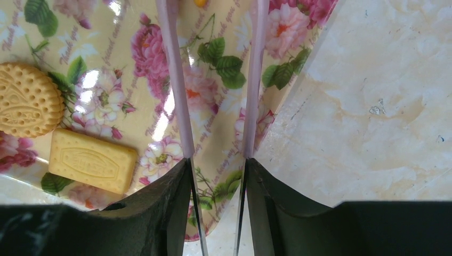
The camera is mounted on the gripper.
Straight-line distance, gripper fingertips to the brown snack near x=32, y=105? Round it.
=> about 0.12 m
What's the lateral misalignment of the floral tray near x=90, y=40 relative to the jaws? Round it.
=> left 0.08 m
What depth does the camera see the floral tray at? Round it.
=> about 0.14 m
